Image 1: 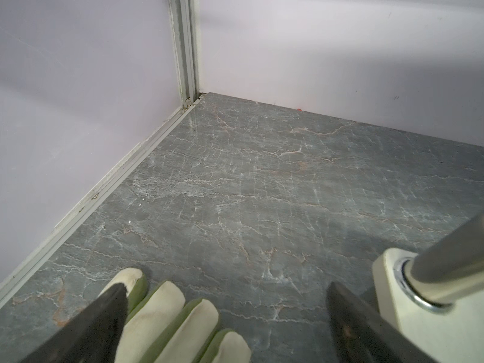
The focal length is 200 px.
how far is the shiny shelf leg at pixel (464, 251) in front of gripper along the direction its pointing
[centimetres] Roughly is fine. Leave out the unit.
1
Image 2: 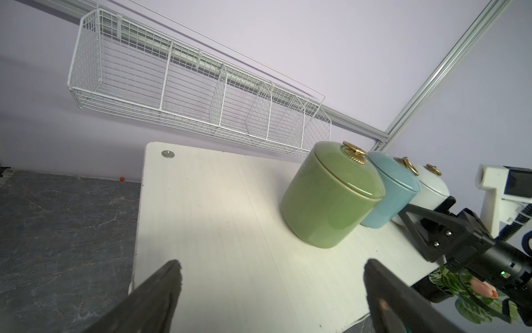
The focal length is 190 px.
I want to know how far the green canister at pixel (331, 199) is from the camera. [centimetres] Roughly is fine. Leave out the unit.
16
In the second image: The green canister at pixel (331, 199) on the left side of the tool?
No
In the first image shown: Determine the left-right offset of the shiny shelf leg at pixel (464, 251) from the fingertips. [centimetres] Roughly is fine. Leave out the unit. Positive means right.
+11
